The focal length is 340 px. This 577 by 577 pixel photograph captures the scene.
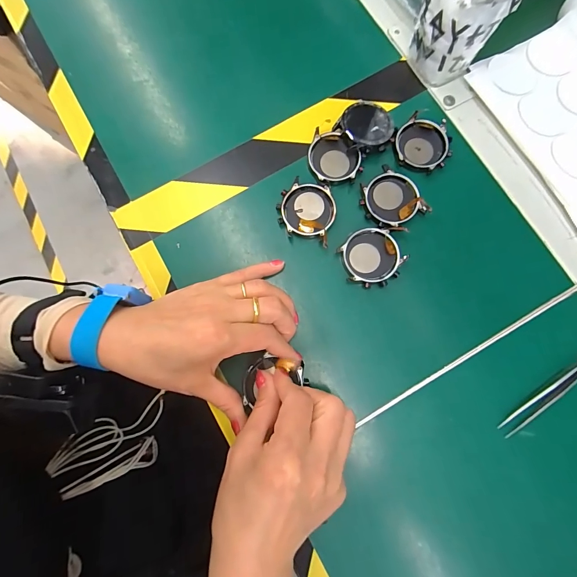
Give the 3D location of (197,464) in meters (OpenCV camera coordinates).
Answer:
(-0.104, 0.199, 0.380)

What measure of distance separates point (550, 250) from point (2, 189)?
1.438 m

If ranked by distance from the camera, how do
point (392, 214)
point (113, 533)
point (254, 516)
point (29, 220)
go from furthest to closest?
point (29, 220), point (113, 533), point (392, 214), point (254, 516)

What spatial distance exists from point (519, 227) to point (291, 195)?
0.640 feet

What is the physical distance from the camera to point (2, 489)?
270 mm

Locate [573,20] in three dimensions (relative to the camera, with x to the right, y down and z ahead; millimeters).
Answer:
(257, -241, 303)

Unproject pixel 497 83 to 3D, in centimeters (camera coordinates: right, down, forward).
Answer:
(18.6, -18.2, 29.9)

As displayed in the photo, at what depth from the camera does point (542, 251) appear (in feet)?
0.920

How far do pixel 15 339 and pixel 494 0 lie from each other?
1.327ft

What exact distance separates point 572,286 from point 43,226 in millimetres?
1317

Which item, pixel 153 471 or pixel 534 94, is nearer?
pixel 534 94

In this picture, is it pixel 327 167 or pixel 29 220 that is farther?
pixel 29 220

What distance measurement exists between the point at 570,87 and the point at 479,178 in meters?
0.123

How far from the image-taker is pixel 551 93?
299mm

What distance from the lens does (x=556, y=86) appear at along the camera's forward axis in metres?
0.301

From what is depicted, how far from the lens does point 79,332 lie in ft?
0.733

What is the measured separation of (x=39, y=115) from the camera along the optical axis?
1.033 metres

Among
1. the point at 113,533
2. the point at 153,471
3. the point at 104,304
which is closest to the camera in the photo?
the point at 104,304

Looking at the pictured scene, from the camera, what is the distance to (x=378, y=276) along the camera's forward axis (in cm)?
27.0

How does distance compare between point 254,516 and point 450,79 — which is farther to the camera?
point 450,79

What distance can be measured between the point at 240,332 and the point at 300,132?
18.5 cm

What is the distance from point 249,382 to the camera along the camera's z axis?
0.254 meters

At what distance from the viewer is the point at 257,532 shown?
0.184 m
